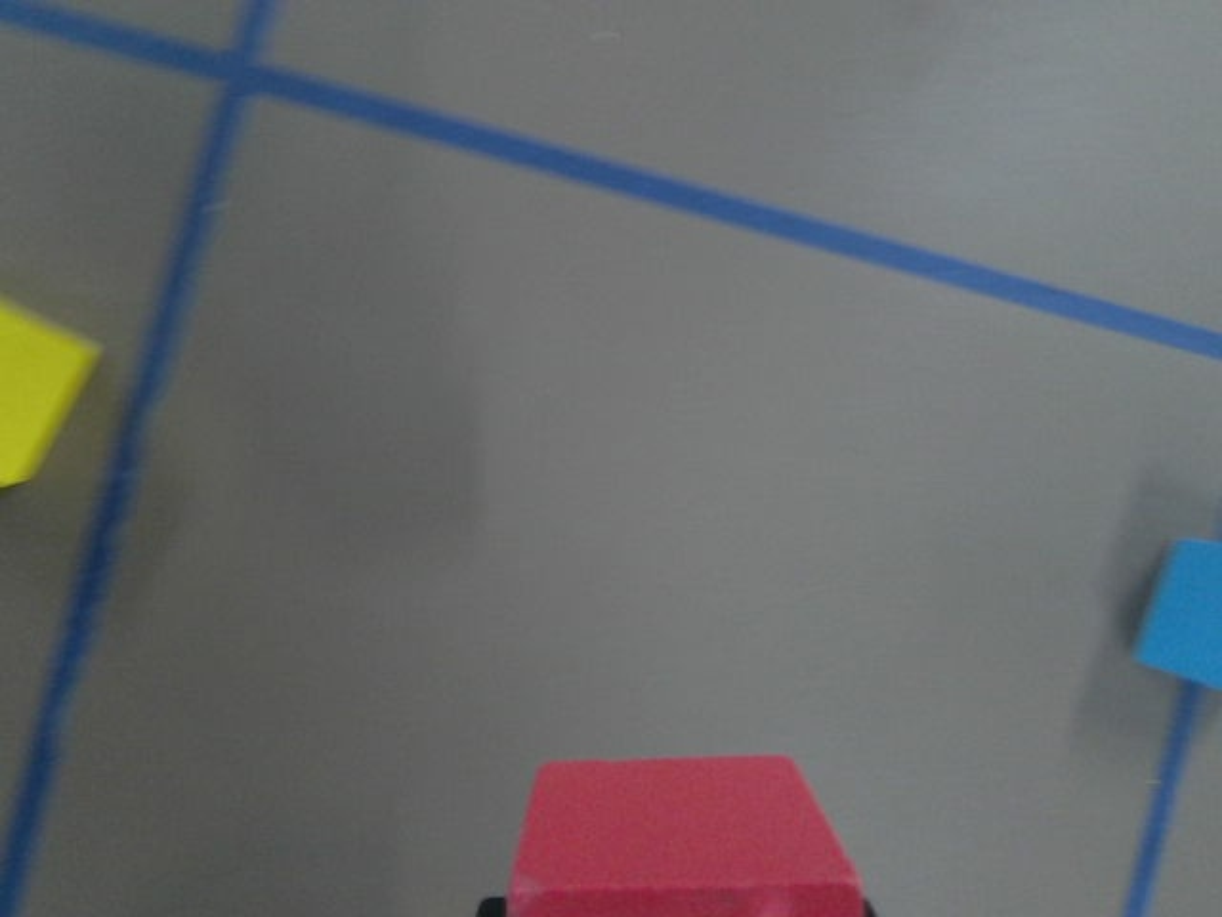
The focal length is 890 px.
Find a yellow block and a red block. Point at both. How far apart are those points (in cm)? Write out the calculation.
Yellow block: at (48, 362), depth: about 28.5 cm
Red block: at (673, 835), depth: about 13.8 cm
Difference in the image plane: about 21.1 cm
Depth difference = 28.5 - 13.8 = 14.7 cm
Distance = sqrt(difference in the image plane^2 + depth difference^2) = sqrt(21.1^2 + 14.7^2) = 25.7 cm
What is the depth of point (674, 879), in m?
0.126
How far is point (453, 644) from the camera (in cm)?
30.8
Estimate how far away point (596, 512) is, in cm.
31.3
